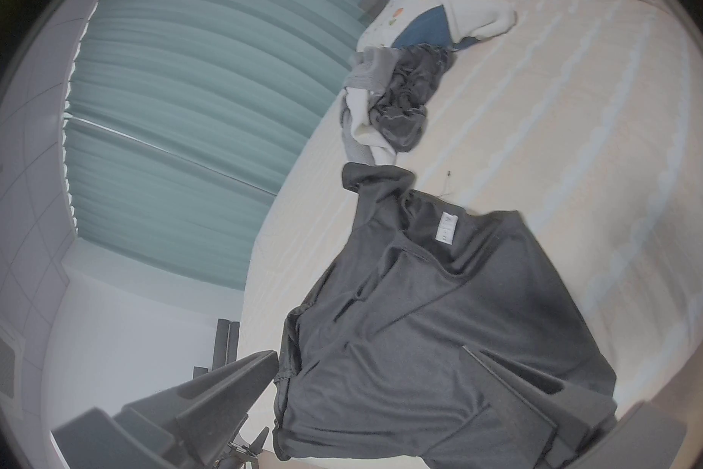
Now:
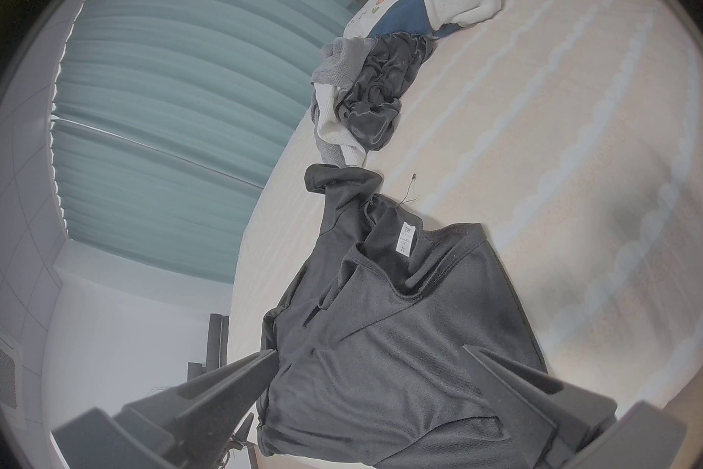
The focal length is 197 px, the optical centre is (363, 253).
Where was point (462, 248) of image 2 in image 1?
[504, 231]
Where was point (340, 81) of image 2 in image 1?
[374, 86]
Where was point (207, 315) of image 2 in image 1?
[214, 321]
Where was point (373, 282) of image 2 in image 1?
[419, 267]
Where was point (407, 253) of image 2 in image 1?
[448, 241]
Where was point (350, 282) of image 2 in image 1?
[393, 269]
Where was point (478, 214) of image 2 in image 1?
[513, 203]
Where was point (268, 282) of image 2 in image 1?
[287, 283]
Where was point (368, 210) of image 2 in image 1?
[406, 204]
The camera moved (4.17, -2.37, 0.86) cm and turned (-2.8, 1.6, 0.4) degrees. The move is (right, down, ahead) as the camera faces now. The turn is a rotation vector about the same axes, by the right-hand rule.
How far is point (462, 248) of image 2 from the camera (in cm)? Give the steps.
In image 1: (504, 231)
Lens distortion: too large to triangulate
Depth by eye: about 14.4 cm
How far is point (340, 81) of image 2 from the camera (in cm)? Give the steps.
In image 1: (374, 86)
Lens distortion: too large to triangulate
Depth by eye: about 23.2 cm
